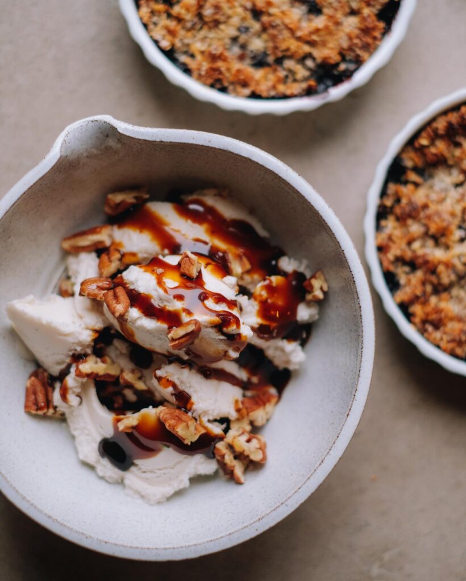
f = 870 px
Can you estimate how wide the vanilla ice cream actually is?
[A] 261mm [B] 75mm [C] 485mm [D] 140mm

[D] 140mm

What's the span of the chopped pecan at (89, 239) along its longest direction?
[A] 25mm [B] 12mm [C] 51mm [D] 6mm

[A] 25mm

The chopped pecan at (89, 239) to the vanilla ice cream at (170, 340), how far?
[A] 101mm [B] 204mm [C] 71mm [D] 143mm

[C] 71mm

